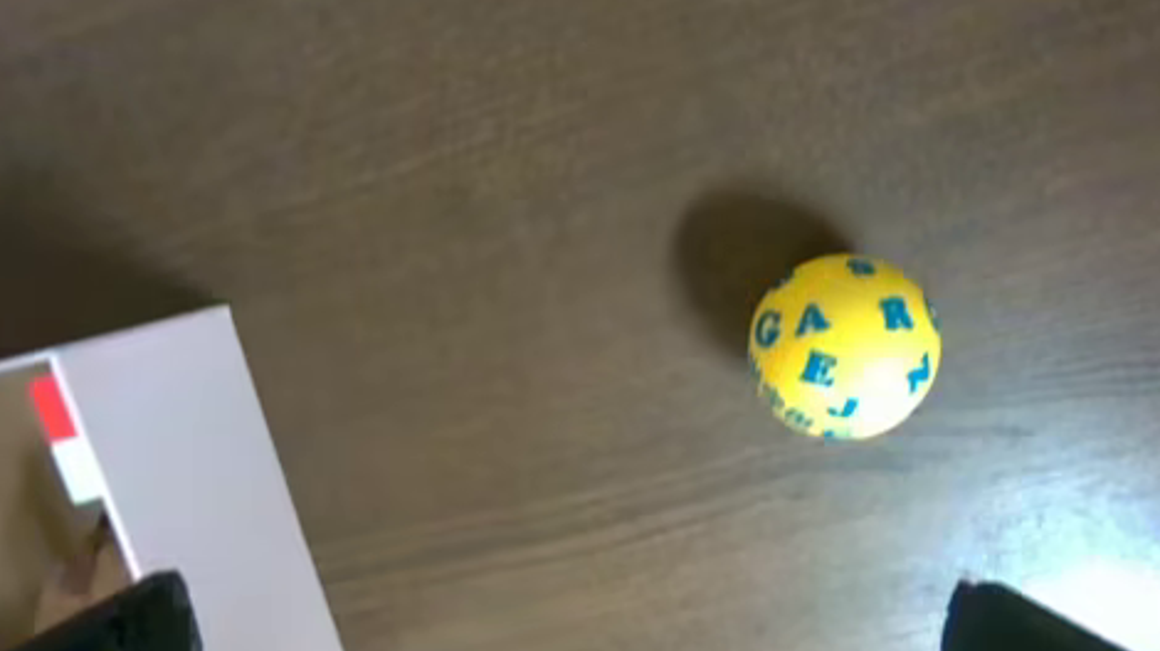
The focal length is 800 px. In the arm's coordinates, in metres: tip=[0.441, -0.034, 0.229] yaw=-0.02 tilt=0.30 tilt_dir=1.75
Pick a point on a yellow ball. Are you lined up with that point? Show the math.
Yellow ball: at (842, 343)
Where the gripper would land: (618, 335)
Error right in the picture: about 0.074 m
Error up in the picture: about 0.007 m
Picture right, in the arm's axes = (cos(yaw), sin(yaw)) = (cos(-0.02), sin(-0.02)) = (1.000, -0.020)
Picture up, in the arm's axes = (-sin(yaw), cos(yaw)) = (0.020, 1.000)
Move = error right * picture right + error up * picture up = 0.074 * (1.000, -0.020) + 0.007 * (0.020, 1.000) = (0.074, 0.006) m
New position = tip + move = (0.441, -0.034) + (0.074, 0.006) = (0.515, -0.028) m
Length of the move = sqrt(0.074^2 + 0.006^2) = 0.074 m
Lined up (within 0.02 m)? 0.074 >= 0.02, so no
